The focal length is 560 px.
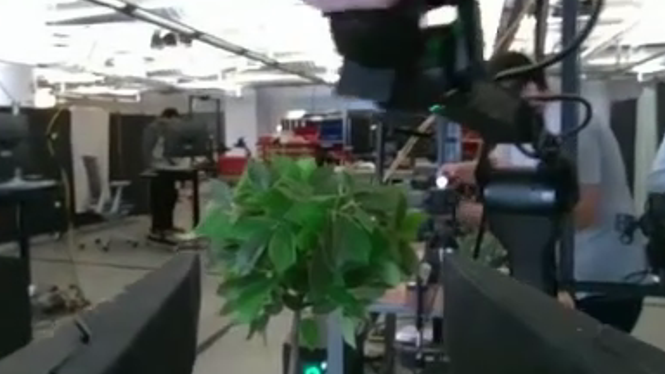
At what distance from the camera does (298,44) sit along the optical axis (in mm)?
4947

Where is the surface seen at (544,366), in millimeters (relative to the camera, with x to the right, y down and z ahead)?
(27, 23, 75)

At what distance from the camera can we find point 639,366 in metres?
0.068

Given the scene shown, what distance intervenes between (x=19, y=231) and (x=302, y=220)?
13.004 feet

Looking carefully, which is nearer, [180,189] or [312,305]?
[312,305]

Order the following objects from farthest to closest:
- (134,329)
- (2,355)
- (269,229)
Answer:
(2,355) → (269,229) → (134,329)

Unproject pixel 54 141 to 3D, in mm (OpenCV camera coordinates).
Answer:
(-2313, -381, 4449)

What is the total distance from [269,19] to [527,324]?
16.688 ft

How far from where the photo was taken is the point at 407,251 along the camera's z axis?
53.5cm

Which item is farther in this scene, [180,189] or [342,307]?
[180,189]

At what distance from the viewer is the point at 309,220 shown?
18.69 inches

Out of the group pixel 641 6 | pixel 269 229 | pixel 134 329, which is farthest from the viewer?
pixel 641 6

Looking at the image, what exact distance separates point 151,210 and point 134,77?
1.250m

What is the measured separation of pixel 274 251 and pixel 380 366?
2195 mm

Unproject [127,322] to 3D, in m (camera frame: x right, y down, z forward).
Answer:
(-0.027, 0.018, 0.071)

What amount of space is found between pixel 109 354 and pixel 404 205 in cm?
48.3

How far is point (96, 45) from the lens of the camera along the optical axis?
494.0 cm

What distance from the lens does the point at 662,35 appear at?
15.112ft

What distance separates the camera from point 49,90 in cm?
473.1

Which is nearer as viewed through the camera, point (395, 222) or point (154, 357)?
point (154, 357)

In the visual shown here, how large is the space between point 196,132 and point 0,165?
1.601 meters

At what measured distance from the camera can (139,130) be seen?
5.081 metres

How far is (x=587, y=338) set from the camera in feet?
0.244
